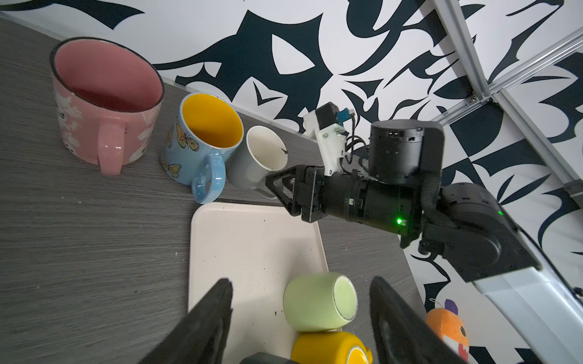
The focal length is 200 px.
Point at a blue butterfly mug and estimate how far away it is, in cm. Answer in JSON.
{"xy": [189, 157], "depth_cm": 26.5}
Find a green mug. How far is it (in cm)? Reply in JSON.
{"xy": [320, 301], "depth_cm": 30.0}
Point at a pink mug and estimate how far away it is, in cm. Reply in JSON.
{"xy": [108, 85], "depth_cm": 24.1}
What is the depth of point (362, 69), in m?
0.511
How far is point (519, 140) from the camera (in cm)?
60.3
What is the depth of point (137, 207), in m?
0.269
